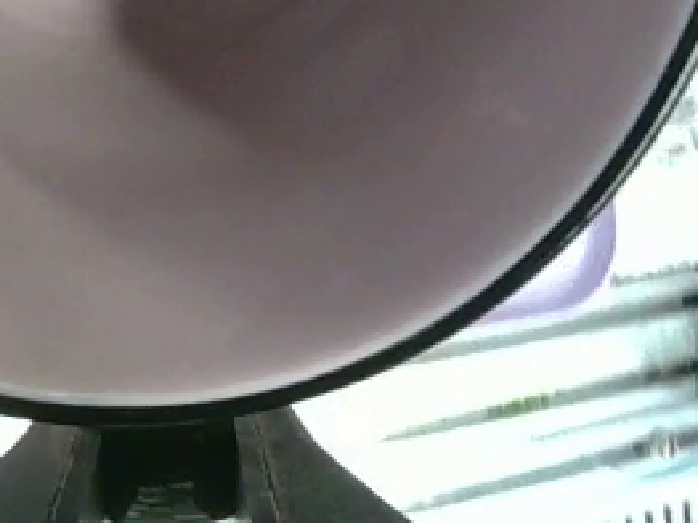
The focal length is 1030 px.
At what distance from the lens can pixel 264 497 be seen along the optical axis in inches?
3.77

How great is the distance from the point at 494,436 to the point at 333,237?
34.2cm

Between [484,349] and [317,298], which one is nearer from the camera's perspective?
[317,298]

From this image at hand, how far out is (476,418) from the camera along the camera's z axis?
16.93 inches

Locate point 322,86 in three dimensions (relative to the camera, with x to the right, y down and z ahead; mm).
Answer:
(-3, -21, 123)

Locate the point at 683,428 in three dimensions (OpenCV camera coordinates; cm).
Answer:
(14.6, 7.4, 48.0)

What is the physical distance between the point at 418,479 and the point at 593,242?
0.122 m

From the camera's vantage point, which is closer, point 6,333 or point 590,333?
point 6,333

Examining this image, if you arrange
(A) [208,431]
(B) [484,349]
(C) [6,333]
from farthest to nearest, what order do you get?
(B) [484,349]
(A) [208,431]
(C) [6,333]

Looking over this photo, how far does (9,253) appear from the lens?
9.9cm

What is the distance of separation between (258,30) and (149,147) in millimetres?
27

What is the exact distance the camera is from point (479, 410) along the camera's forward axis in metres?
0.431

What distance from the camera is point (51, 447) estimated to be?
0.106 meters

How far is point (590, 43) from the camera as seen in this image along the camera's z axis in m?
0.093

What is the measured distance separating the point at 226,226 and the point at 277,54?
3.2cm

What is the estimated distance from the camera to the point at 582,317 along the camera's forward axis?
453 mm

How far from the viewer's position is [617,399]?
1.520 ft

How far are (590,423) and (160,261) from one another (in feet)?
1.235

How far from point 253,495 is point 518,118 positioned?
4.3cm

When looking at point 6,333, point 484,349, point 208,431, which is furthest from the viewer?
point 484,349

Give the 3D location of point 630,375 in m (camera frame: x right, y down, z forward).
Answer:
(0.119, 0.049, 0.466)

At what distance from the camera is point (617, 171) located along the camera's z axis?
9.0 centimetres

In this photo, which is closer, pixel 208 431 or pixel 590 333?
pixel 208 431
